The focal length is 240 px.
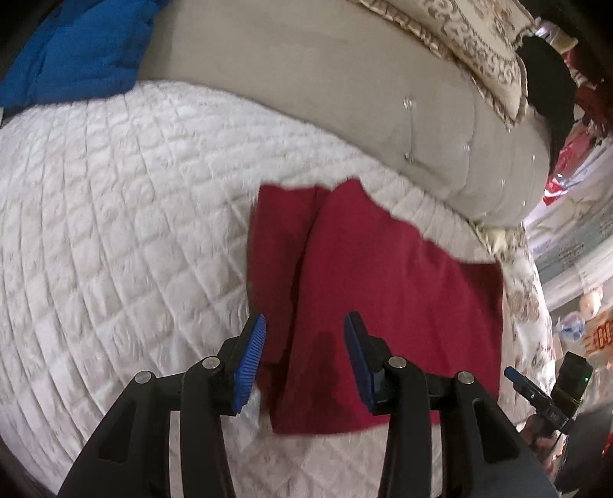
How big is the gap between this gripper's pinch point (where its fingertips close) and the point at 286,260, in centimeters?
6.1

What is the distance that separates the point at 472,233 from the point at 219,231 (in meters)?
0.595

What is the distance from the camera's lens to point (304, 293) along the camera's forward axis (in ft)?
0.561

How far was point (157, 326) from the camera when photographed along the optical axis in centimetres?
13.7

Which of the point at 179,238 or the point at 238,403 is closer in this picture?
the point at 238,403

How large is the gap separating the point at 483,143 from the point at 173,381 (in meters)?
0.566

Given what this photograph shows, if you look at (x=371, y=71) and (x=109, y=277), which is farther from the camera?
(x=371, y=71)

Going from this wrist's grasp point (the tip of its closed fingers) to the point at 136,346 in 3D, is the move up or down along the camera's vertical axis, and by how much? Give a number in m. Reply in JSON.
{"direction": "down", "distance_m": 0.027}

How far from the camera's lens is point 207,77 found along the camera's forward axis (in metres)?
0.286

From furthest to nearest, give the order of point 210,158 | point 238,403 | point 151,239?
point 210,158
point 151,239
point 238,403

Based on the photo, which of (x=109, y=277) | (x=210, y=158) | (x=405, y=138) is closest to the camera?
(x=109, y=277)

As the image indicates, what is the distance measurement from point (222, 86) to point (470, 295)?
51.6 cm

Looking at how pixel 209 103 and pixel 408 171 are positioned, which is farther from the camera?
pixel 408 171

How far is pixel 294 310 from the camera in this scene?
0.166 m

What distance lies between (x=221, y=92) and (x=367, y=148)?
276 mm

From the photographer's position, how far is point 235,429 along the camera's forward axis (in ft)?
0.421

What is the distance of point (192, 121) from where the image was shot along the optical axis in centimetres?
23.2

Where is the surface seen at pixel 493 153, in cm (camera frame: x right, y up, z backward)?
(40.2, 22.3, -35.1)

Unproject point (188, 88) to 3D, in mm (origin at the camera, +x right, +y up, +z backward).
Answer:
(-191, 271, -270)

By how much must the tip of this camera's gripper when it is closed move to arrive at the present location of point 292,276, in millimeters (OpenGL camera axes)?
(-10, 20, -47)

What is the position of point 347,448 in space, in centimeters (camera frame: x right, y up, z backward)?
(3.5, -16.6, -15.1)

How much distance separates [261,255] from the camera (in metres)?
0.178

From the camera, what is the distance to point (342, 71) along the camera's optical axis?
0.920 feet

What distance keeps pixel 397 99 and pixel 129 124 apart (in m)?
0.396

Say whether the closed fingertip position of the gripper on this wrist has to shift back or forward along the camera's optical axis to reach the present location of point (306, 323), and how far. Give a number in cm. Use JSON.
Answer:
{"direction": "forward", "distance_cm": 3.0}

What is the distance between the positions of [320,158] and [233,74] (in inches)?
8.48

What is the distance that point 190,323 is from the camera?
15.1 centimetres
